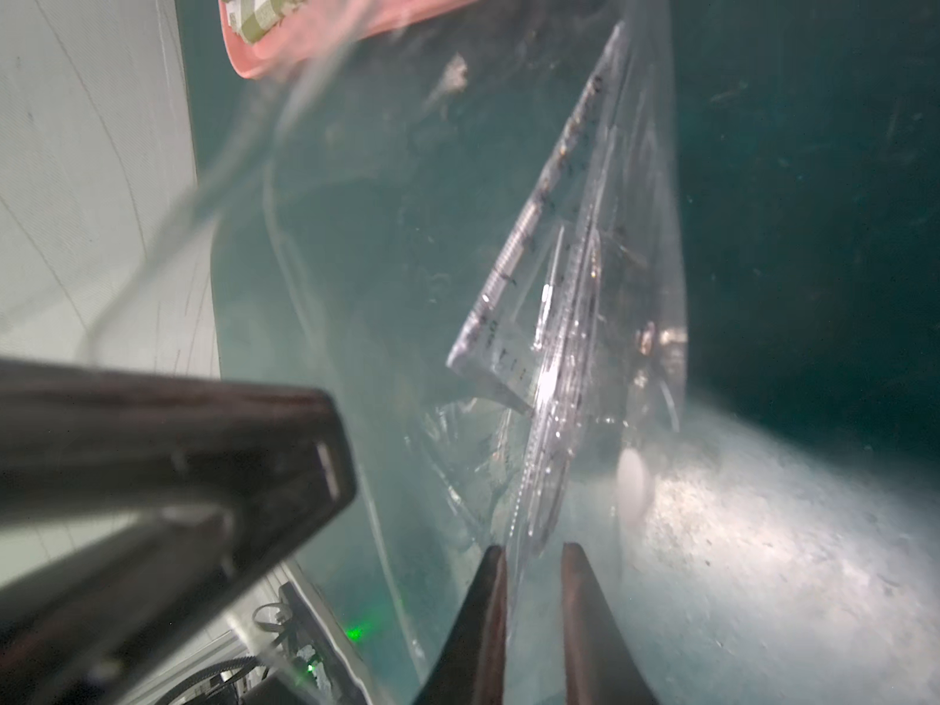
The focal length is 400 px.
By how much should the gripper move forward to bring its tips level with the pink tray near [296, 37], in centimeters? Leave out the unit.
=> 22.2
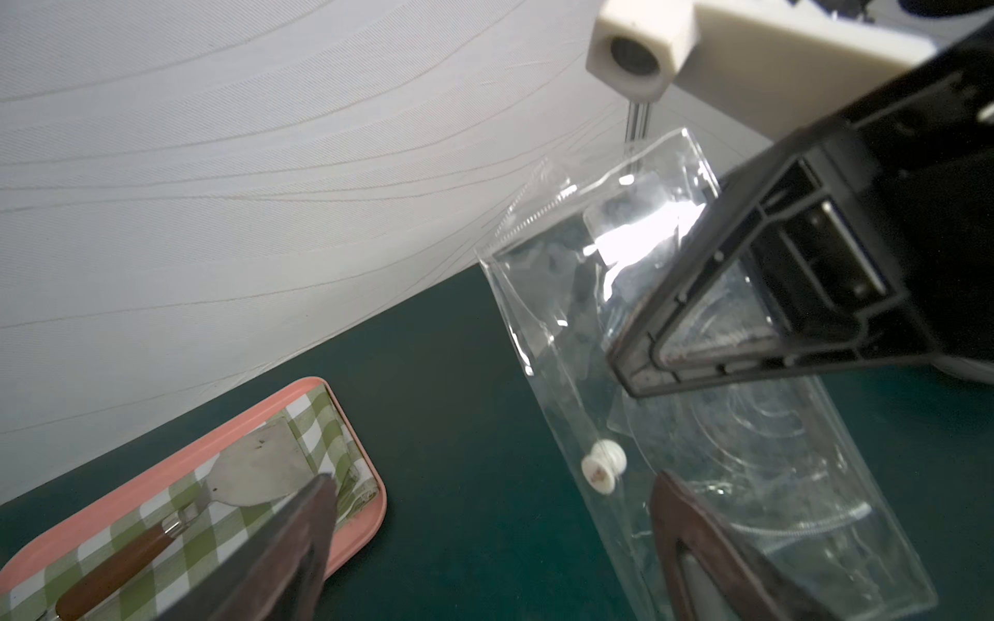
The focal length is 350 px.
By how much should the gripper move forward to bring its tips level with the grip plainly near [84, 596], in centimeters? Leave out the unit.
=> 8.8
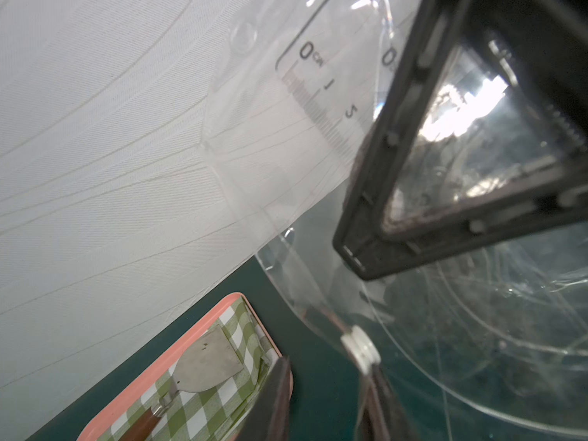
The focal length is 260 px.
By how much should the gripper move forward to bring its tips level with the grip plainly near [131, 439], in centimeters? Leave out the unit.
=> 11.9
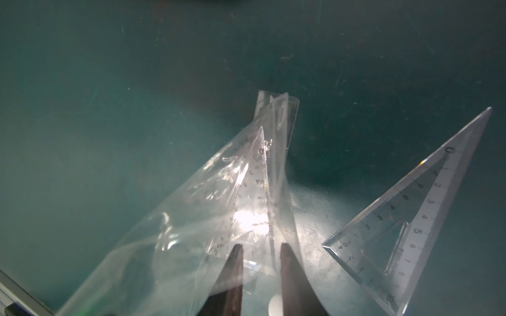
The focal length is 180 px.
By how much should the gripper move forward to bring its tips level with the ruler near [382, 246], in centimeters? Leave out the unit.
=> 2.1
